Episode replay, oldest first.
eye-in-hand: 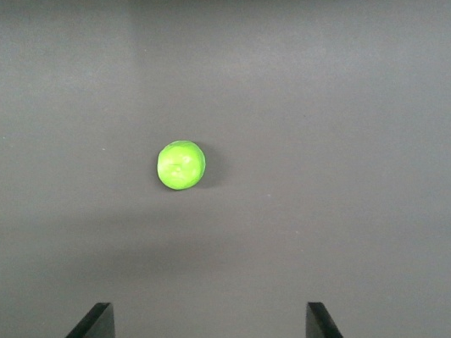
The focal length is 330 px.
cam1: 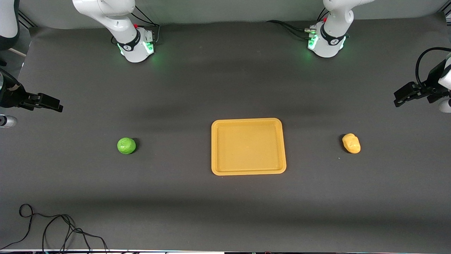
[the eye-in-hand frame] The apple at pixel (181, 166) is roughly 7.4 cm across.
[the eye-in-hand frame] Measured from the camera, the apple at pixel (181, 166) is 48.9 cm away.
